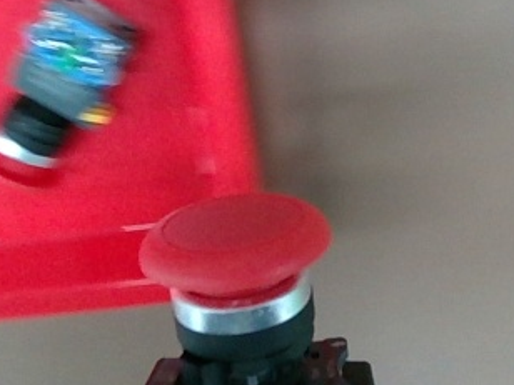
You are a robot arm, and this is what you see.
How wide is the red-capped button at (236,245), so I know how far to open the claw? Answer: 39 mm
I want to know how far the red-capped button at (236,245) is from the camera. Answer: 134 mm
